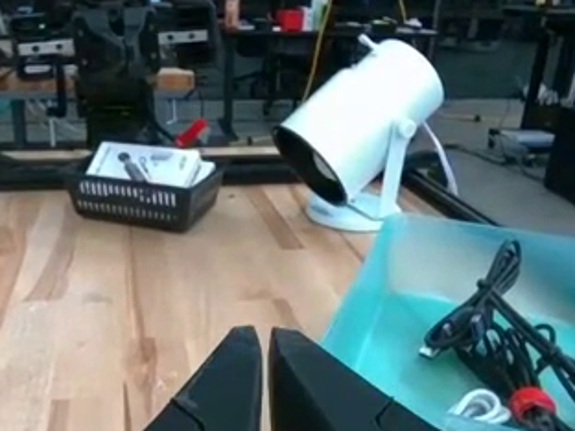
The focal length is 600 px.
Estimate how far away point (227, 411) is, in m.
0.07
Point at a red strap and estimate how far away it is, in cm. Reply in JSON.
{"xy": [529, 396], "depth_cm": 34.9}
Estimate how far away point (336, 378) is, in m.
0.08
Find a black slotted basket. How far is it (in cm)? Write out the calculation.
Pixel: (133, 203)
Edge pixels: (70, 194), (216, 198)
Size in the image = sqrt((216 - 70)^2 + (198 - 194)^2) = 146 px
Physical size ≈ 15.3 cm
Depth = focal length * physical size / size in the image = 600 * 15.3 / 146 = 62.9 cm
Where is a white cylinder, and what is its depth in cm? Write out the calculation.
Pixel: (382, 93)
Edge pixels: (300, 177), (425, 59)
Size in the image = sqrt((425 - 300)^2 + (177 - 59)^2) = 172 px
Physical size ≈ 17.0 cm
Depth = focal length * physical size / size in the image = 600 * 17.0 / 172 = 59.3 cm
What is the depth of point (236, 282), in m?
0.51
